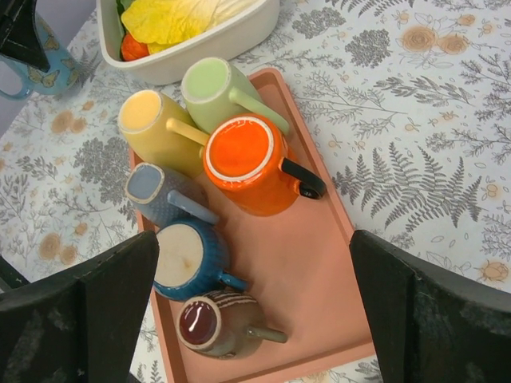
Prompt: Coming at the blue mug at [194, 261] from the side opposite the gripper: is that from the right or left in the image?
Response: left

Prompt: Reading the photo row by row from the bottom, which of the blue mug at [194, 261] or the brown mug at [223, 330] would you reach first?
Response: the brown mug

